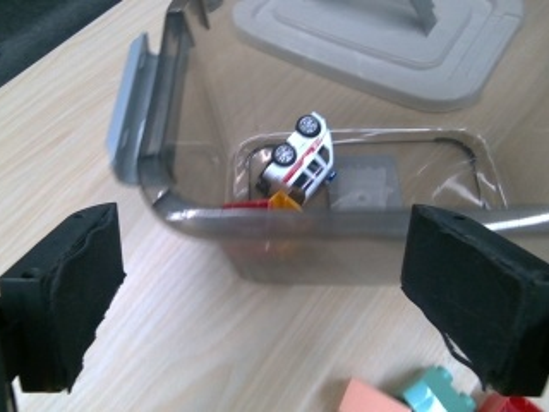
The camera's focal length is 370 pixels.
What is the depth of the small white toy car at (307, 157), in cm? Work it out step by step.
Actual size ~ 5.4 cm
Edge pixels: (279, 190), (330, 132)
Size in pixels = sqrt((330 - 279)**2 + (190 - 132)**2) = 77 px
Distance = focal length * actual size / size in pixels = 370 * 5.4 / 77 = 25.9 cm
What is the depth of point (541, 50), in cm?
32.0
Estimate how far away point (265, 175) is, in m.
0.252
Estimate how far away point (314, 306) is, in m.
0.244
